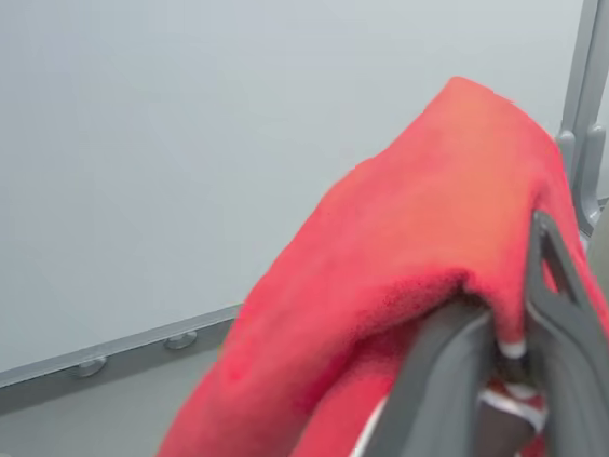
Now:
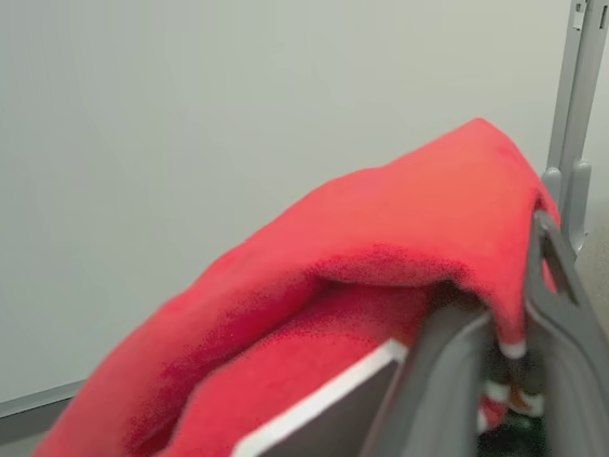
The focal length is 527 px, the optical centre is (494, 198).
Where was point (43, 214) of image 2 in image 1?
[23, 177]
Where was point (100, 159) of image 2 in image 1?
[83, 116]
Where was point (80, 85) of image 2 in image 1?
[57, 33]
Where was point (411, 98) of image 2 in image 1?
[421, 54]
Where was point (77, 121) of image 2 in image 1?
[55, 74]
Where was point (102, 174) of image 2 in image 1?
[85, 133]
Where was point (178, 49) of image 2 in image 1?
out of view
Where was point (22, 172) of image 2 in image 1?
out of view
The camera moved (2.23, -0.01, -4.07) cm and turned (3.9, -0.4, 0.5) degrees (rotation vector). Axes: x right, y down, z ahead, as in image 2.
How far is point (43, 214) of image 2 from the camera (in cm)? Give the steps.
Match in image 1: (23, 177)
Lens distortion: too large to triangulate
Depth ≈ 49.4 cm
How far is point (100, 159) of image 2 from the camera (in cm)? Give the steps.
Match in image 1: (83, 116)
Lens distortion: too large to triangulate
Depth ≈ 50.3 cm
